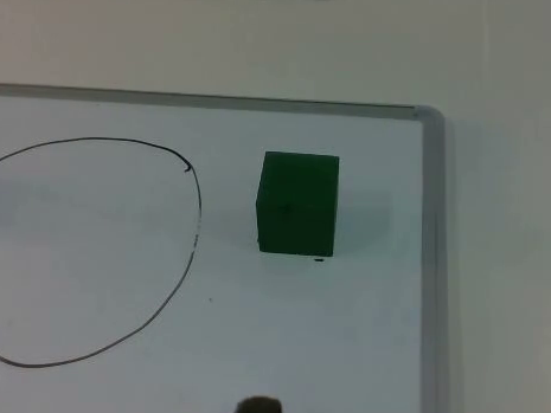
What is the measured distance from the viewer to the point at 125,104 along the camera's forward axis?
61.5 centimetres

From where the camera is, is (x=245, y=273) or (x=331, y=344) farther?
(x=245, y=273)

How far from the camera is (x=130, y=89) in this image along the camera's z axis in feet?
2.083

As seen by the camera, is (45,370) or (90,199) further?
(90,199)

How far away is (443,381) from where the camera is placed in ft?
1.360

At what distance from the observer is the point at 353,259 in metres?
0.484

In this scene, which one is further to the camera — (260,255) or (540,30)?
(540,30)

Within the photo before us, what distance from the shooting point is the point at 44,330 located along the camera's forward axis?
455mm

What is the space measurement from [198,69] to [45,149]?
0.153 m

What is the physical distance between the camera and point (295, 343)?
438mm

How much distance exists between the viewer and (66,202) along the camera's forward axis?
0.535 metres

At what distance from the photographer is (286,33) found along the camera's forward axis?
68.7cm

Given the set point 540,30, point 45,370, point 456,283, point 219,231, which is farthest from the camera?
point 540,30

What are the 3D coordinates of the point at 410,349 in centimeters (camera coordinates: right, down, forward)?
(8.2, 8.7, 43.1)

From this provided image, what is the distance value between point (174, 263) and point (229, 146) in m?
0.124

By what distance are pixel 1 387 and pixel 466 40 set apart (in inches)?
19.13

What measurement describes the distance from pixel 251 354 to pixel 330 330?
51 mm

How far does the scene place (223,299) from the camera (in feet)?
1.526

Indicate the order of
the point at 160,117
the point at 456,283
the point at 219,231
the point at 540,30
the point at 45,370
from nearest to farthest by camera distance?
the point at 45,370
the point at 456,283
the point at 219,231
the point at 160,117
the point at 540,30

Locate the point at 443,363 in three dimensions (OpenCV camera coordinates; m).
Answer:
(0.101, 0.094, 0.423)

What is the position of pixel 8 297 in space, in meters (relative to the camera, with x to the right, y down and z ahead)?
(-0.171, 0.059, 0.476)

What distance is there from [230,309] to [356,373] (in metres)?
0.092

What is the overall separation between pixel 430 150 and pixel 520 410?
0.225 m
